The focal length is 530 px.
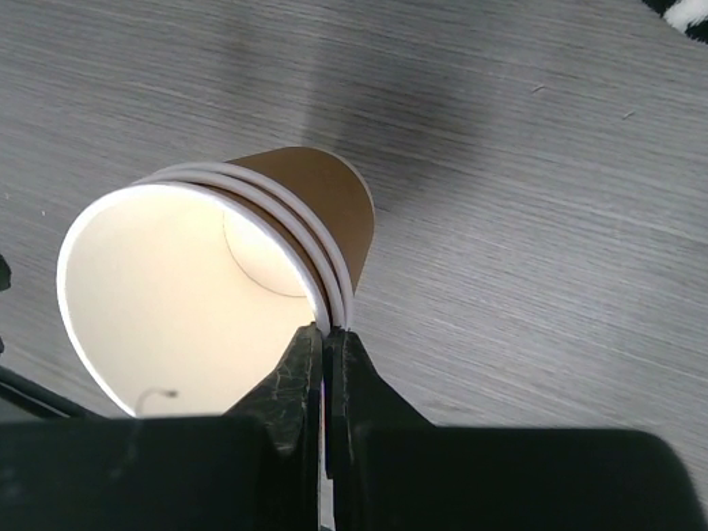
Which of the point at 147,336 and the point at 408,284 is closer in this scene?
the point at 147,336

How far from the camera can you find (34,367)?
449mm

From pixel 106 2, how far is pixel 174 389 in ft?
0.77

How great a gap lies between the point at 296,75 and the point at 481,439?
0.26 metres

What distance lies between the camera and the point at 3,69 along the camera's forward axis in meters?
0.34

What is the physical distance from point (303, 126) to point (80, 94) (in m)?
0.15

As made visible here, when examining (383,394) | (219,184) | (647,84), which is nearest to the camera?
(383,394)

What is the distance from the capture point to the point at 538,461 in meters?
0.03

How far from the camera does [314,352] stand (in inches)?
4.63

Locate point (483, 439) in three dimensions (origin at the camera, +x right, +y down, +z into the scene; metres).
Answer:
(0.008, 0.011, 0.034)

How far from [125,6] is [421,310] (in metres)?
0.23

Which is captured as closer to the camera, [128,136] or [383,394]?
[383,394]

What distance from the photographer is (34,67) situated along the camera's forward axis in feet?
1.08

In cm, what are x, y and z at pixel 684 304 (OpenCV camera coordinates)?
(15.3, 1.8, 24.8)

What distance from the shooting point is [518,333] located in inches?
11.11

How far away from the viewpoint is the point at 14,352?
451 mm

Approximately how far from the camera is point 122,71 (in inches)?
12.09

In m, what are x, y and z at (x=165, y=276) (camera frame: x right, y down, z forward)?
(-0.068, 0.004, 0.190)

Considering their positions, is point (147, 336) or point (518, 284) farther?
point (518, 284)

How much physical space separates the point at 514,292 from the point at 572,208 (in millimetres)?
51

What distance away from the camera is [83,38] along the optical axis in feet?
1.01

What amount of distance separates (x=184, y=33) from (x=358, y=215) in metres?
0.16

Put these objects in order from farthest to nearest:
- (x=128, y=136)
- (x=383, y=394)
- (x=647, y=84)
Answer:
(x=128, y=136) > (x=647, y=84) > (x=383, y=394)
